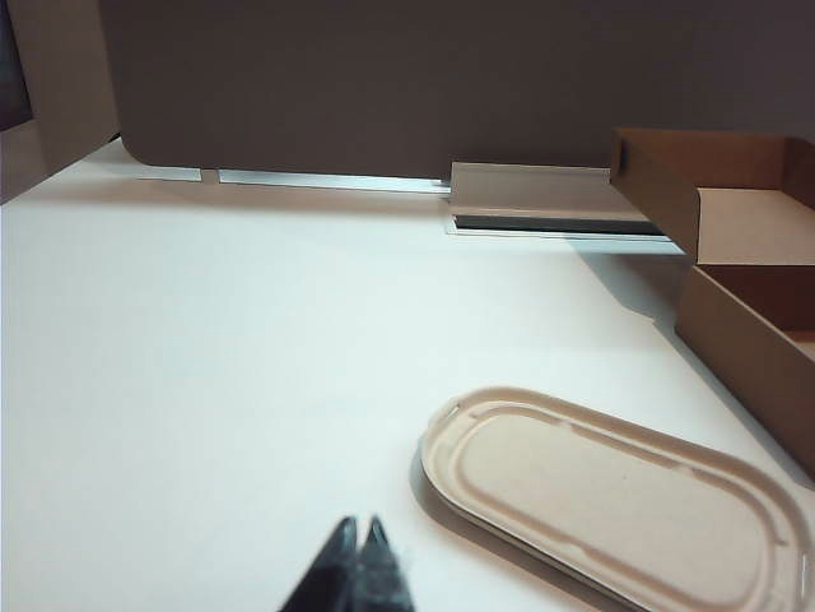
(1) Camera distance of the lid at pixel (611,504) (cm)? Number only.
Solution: 30.6
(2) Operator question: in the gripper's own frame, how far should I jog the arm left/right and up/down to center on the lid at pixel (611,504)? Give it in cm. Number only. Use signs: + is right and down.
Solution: [+11.0, +16.0]
